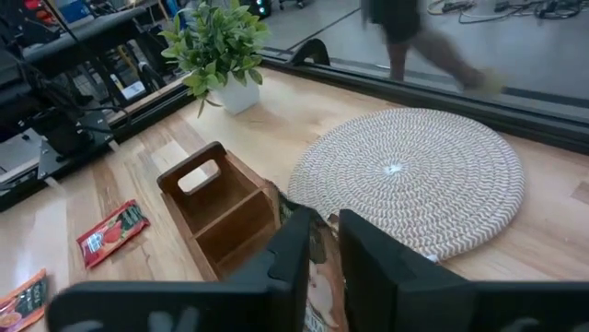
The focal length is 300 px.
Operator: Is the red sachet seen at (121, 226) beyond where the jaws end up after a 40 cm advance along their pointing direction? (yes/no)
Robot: No.
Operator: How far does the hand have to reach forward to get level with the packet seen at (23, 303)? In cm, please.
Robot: 13.3 cm.
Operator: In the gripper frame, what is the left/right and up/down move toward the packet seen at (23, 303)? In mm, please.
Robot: 281 mm left; 174 mm down.
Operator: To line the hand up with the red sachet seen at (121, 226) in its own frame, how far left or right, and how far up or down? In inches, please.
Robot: 8.2 in left; 5.0 in down.
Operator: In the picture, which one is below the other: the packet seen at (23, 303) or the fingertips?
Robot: The packet seen at (23, 303).
